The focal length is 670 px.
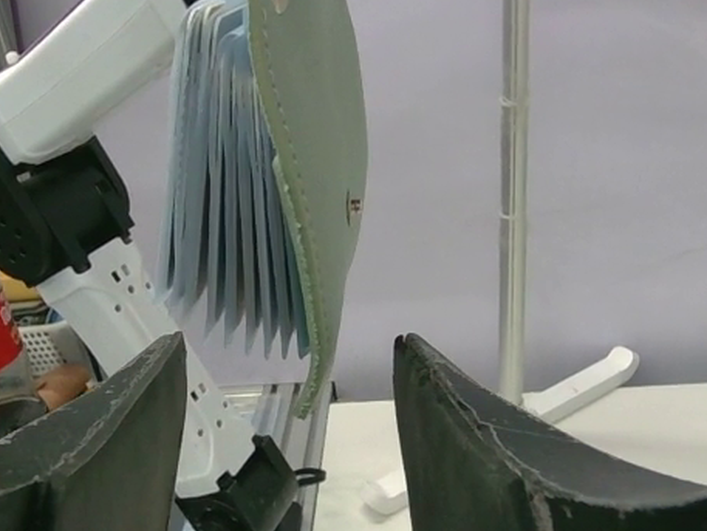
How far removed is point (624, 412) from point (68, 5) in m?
0.726

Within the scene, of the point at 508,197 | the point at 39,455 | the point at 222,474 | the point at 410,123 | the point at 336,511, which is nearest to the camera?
the point at 39,455

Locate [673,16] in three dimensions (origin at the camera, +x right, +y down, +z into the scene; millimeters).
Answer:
(297, -233, 651)

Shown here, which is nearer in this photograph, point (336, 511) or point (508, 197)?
point (508, 197)

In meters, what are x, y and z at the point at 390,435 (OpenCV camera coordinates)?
(0.040, 0.189, 0.748)

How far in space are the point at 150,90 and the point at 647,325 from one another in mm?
615

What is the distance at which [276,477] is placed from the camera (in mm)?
520

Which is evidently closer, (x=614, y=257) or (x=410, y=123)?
(x=410, y=123)

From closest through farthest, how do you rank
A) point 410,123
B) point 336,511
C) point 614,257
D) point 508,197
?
point 508,197 → point 336,511 → point 410,123 → point 614,257

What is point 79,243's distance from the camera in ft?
1.417

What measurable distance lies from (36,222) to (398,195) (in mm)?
418

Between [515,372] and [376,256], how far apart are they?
20.1 centimetres

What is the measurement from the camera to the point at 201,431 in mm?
479

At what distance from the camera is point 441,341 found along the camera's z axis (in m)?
0.816

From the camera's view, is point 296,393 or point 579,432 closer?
point 579,432

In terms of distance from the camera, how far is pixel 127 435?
95 millimetres

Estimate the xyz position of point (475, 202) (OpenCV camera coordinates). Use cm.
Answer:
(13.0, -6.8, 73.9)

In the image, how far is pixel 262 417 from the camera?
0.797 metres

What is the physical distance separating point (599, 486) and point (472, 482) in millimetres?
20

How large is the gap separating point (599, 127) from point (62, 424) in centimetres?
69.3

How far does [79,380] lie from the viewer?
81.1cm

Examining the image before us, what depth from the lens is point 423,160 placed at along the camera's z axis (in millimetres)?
723

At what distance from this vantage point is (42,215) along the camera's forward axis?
1.358 feet
